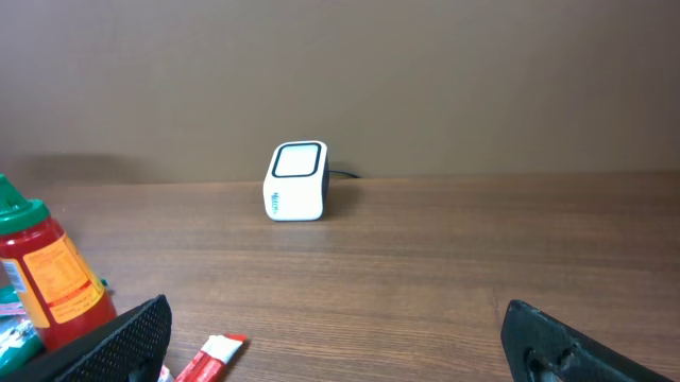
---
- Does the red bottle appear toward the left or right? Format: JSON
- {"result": "left"}
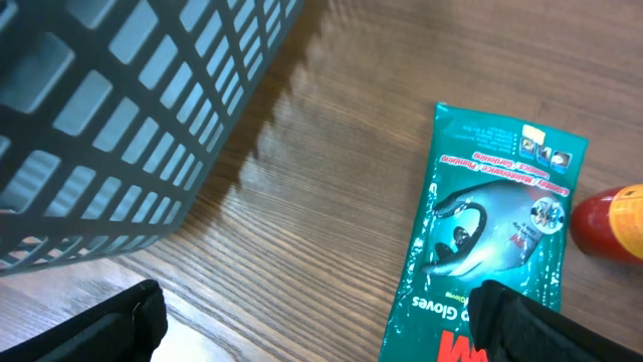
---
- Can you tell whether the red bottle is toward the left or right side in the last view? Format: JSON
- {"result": "right"}
